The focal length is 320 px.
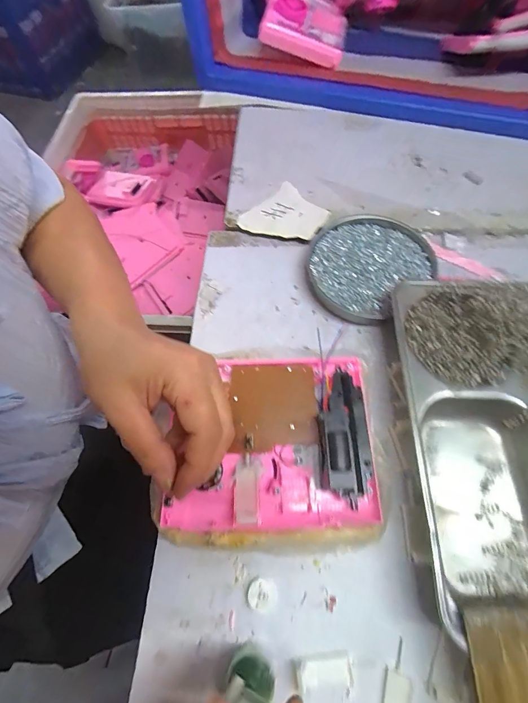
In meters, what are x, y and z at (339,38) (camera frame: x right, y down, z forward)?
(0.120, -0.498, 0.499)

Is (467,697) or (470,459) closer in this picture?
(467,697)

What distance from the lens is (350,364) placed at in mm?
280

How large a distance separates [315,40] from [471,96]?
24.7cm

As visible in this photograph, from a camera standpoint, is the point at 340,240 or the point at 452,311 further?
the point at 340,240

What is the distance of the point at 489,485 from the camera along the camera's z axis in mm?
267

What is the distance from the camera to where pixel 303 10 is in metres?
0.48

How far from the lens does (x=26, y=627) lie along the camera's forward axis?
29.8 centimetres

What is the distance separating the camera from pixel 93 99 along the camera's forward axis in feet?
3.27

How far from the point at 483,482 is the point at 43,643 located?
1.439ft

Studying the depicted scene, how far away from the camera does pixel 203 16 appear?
1.527 ft

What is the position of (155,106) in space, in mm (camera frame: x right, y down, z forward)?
(-347, -790, 1013)

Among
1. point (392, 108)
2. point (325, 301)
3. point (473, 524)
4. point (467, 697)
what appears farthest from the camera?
point (392, 108)

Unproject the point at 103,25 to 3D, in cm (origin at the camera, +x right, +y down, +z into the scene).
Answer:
(-90.7, -184.8, 178.1)

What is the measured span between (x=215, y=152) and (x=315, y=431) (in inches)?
42.39

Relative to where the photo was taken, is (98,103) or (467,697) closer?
(467,697)

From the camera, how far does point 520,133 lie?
447mm

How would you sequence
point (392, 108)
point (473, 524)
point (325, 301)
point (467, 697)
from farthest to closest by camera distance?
point (392, 108), point (325, 301), point (473, 524), point (467, 697)

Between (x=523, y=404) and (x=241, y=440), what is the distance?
237 mm

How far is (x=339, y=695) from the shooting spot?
22.1cm

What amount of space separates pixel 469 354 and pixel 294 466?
0.595 ft

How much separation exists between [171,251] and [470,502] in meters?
0.69

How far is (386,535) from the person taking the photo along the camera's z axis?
0.851 feet
